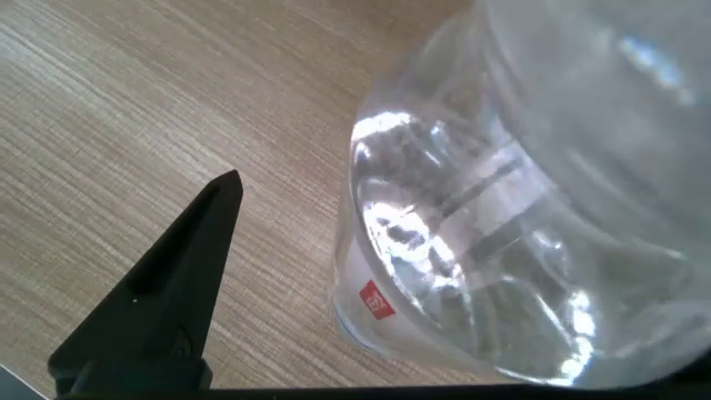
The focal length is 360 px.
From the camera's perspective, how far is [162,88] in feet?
0.709

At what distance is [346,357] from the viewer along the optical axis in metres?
0.180

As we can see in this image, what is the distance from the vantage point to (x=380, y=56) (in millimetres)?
234

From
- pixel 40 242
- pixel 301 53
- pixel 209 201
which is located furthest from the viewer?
pixel 301 53

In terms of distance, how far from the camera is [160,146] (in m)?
0.206

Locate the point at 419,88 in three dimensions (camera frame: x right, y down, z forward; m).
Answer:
(0.042, -0.073, 0.238)

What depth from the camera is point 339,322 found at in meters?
0.186

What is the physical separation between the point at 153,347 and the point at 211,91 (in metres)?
0.185

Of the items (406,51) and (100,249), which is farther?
(406,51)

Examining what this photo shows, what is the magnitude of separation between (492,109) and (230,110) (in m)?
0.171

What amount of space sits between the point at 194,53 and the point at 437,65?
15.6 centimetres

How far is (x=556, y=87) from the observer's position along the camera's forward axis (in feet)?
0.814

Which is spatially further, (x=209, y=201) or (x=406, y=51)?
(x=406, y=51)

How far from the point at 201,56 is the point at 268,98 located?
5.0 cm

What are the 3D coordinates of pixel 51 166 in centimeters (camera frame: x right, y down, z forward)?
(-16.6, -1.8, 19.6)

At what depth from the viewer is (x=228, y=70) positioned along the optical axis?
0.732 feet

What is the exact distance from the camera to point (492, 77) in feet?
0.826

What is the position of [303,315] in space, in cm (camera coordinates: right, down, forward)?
(-2.6, 6.0, 18.5)

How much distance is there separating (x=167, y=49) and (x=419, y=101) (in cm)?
16.1

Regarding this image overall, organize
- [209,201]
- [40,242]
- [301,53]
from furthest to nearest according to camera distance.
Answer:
[301,53] → [40,242] → [209,201]

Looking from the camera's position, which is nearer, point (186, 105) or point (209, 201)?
point (209, 201)

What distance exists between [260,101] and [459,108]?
12.9 cm

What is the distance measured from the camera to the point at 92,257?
184 millimetres
